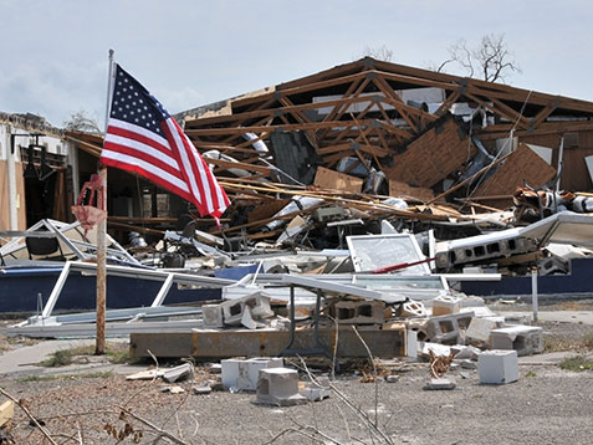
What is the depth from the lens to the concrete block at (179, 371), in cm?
892.2
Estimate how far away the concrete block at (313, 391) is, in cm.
777.0
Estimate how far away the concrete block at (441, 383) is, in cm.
810.9
